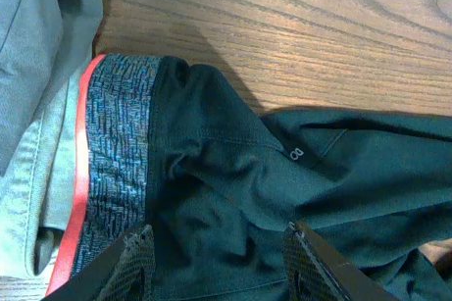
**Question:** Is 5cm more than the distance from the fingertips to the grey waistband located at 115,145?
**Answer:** Nope

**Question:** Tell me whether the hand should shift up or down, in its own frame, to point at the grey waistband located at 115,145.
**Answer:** Down

